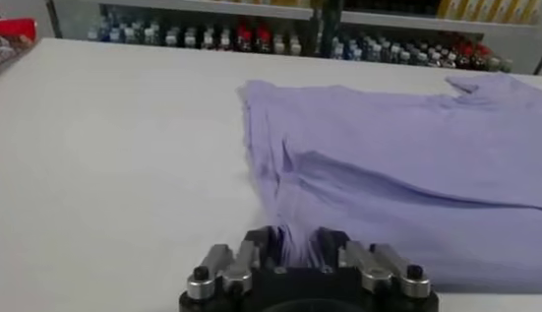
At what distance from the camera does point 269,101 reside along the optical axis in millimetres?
412

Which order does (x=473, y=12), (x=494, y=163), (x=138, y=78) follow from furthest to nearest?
(x=473, y=12)
(x=138, y=78)
(x=494, y=163)

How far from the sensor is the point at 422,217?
27.1 centimetres

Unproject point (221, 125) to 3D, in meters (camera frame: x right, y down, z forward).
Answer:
(-0.055, -0.034, 0.369)

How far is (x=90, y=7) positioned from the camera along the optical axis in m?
1.307

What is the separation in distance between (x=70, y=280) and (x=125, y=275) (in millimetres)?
33

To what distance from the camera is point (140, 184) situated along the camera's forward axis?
282mm

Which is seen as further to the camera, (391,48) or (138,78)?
(391,48)

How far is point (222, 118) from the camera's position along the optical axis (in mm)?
381

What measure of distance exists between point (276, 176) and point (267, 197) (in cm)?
3.0

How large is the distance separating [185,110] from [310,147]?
0.158 meters

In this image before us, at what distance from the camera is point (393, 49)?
4.510 ft

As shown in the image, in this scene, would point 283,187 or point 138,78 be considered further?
point 138,78

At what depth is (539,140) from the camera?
0.409m

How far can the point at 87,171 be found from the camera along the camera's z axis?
11.41 inches

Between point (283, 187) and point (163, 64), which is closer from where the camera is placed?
point (283, 187)

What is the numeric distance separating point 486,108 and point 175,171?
17.61 inches

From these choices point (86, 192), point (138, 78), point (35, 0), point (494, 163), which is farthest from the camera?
point (35, 0)

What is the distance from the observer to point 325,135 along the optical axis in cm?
36.4

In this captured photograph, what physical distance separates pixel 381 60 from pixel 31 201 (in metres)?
1.431

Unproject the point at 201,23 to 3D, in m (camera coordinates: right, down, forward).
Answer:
(-0.311, -0.592, 1.456)

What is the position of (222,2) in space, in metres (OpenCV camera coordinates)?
(-0.177, -0.564, 1.198)

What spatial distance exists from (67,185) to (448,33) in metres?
1.750
